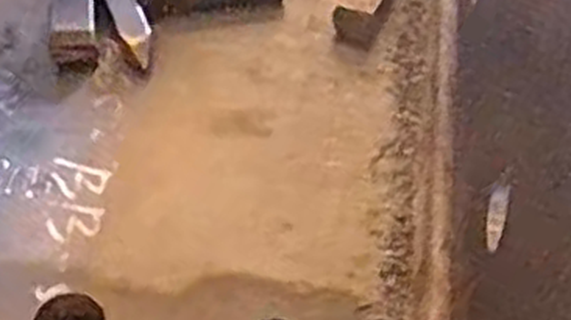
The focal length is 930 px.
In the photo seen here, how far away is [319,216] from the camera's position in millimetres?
377

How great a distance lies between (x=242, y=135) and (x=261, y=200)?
35 millimetres

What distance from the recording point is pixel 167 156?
0.388m

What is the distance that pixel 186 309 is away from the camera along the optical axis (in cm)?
34.4

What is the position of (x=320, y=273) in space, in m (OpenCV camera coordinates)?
(0.014, 0.044, 0.359)

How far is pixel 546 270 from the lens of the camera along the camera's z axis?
1.186 feet

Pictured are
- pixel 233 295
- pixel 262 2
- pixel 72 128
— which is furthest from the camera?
pixel 262 2

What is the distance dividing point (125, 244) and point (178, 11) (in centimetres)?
12.7

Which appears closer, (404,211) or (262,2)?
(404,211)

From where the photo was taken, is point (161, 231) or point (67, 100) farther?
point (67, 100)

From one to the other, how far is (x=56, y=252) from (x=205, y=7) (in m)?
0.145

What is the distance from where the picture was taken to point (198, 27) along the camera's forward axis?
1.425 feet

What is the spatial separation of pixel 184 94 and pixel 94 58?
0.151ft

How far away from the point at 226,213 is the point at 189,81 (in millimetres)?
72

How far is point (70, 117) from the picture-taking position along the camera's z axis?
0.403 metres

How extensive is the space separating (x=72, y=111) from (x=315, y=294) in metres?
0.136

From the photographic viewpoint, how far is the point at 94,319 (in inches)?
13.42

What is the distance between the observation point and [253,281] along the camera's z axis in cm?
35.6

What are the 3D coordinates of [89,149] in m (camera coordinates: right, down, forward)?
(-0.082, -0.005, 0.391)

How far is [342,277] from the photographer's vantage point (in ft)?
1.180

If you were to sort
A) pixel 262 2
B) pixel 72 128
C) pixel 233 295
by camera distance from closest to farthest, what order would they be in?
1. pixel 233 295
2. pixel 72 128
3. pixel 262 2

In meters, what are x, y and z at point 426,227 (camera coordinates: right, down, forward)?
(0.057, 0.027, 0.376)

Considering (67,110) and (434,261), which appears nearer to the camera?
(434,261)
